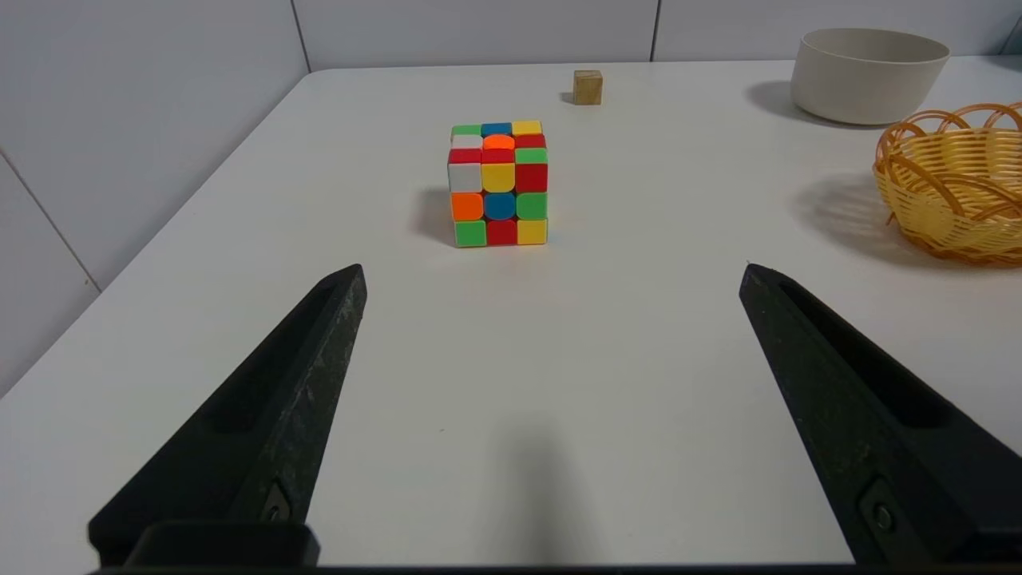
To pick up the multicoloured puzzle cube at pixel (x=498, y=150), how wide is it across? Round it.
I'd estimate 5cm.
